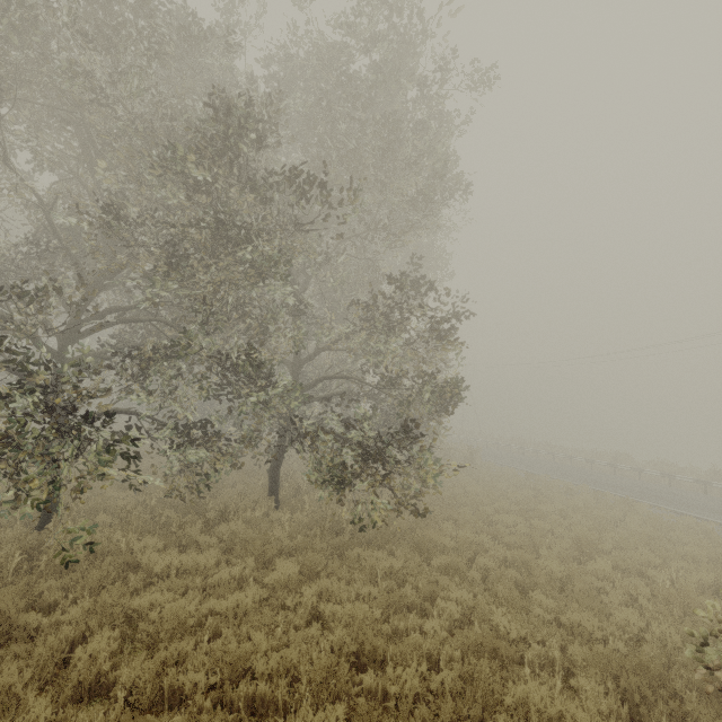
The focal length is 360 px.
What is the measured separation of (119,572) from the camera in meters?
7.46

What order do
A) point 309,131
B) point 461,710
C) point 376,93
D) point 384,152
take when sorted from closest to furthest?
point 461,710, point 376,93, point 384,152, point 309,131

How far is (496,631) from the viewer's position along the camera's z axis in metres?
6.70

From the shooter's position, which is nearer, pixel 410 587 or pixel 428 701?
pixel 428 701

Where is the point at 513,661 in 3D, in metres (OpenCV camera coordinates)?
(2.49, 4.89, 5.88)

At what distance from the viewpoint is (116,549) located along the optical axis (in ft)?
26.5

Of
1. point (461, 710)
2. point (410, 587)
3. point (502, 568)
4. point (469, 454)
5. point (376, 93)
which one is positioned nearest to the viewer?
point (461, 710)

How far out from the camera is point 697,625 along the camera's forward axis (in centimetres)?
695

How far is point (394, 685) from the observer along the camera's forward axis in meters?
4.95

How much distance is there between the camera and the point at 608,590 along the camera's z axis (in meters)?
8.39

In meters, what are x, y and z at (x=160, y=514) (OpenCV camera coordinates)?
(-5.44, 4.19, 9.81)

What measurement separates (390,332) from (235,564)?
7433mm

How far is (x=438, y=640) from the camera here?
19.3 feet

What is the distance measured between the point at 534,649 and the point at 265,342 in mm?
8542

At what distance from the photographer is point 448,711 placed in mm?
4398

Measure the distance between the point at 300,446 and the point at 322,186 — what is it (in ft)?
20.4

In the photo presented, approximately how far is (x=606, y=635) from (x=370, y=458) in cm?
596

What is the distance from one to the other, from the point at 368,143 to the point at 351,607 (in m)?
11.6

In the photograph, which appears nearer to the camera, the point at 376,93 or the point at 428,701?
the point at 428,701

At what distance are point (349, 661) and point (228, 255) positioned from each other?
770cm

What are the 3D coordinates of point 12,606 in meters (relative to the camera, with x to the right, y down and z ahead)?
(-5.37, 3.78, 5.57)

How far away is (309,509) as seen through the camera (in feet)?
39.5

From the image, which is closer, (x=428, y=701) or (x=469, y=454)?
(x=428, y=701)
